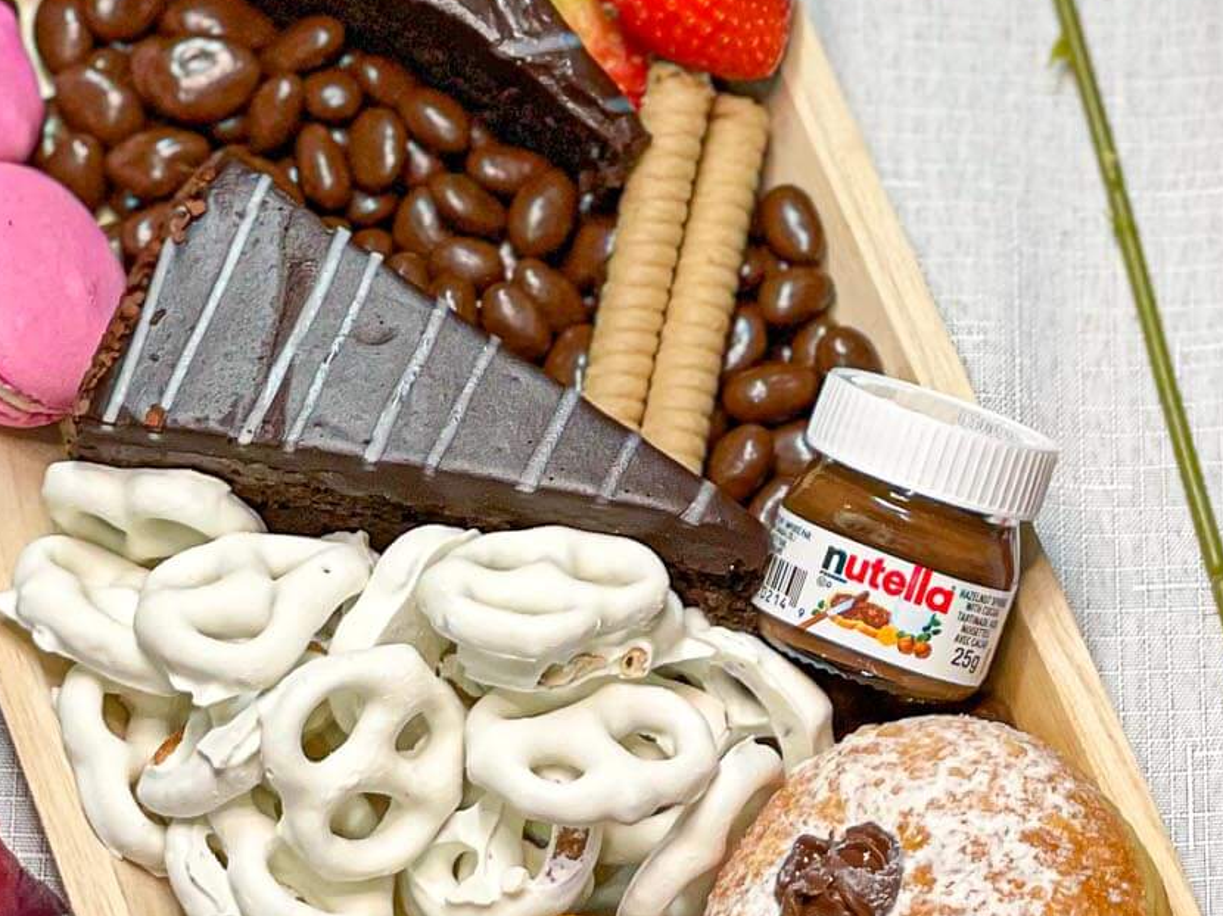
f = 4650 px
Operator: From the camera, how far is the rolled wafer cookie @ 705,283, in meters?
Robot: 0.763 meters
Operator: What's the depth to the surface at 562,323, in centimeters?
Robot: 76.7 centimeters
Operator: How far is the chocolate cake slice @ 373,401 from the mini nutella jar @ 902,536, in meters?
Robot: 0.087 meters
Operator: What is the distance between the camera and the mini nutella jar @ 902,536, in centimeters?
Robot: 71.9 centimeters
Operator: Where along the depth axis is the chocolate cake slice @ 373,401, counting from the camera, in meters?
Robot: 0.736 meters
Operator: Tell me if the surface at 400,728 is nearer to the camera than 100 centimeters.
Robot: Yes
